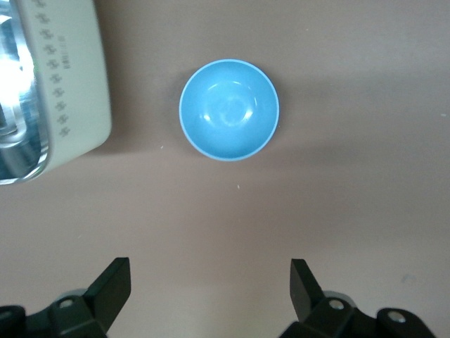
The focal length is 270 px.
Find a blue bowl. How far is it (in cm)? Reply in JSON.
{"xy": [228, 101], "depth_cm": 40.2}
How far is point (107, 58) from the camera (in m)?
0.399
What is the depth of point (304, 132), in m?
0.435
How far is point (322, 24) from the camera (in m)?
0.387
